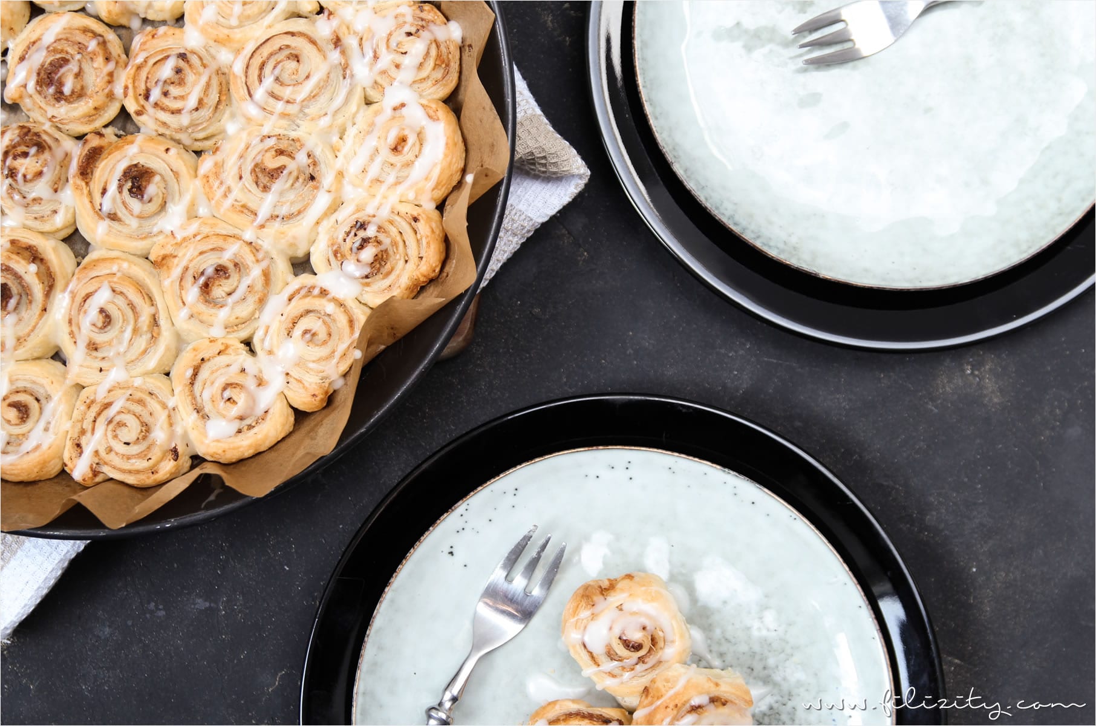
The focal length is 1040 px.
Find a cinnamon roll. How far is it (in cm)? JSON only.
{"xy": [217, 280], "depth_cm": 38.3}
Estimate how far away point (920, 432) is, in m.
0.463
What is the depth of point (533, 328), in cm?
45.9
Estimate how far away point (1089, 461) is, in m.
0.467
